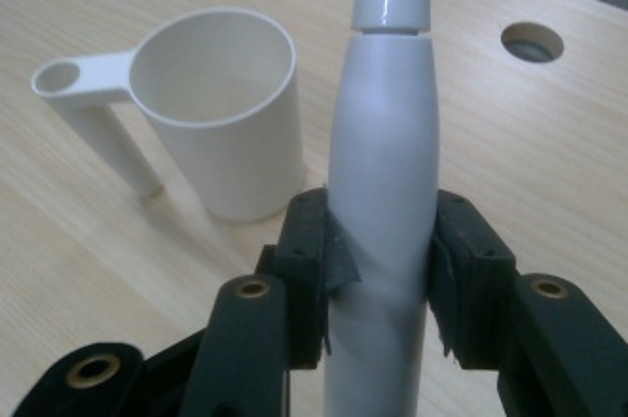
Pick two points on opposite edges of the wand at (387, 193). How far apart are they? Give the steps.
Physical size ≈ 2.3 cm
Endpoints: (329, 191), (437, 195)
Size in the image = sqrt((437 - 329)^2 + (195 - 191)^2) = 108 px
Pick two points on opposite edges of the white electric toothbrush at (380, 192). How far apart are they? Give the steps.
Physical size ≈ 2.3 cm
Endpoints: (329, 191), (437, 195)
Size in the image = sqrt((437 - 329)^2 + (195 - 191)^2) = 108 px
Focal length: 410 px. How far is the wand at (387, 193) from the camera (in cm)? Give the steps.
Distance from the camera = focal length * physical size / size in the image = 410 * 2.3 / 108 = 8.7 cm
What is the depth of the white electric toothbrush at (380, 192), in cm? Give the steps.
Distance from the camera = focal length * physical size / size in the image = 410 * 2.3 / 108 = 8.7 cm
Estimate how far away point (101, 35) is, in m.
0.346
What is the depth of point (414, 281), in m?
0.090
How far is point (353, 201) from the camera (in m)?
0.086
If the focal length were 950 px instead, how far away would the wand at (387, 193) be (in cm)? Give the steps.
Distance from the camera = focal length * physical size / size in the image = 950 * 2.3 / 108 = 20.2 cm
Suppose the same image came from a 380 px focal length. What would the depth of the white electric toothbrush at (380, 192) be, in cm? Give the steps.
Distance from the camera = focal length * physical size / size in the image = 380 * 2.3 / 108 = 8.1 cm
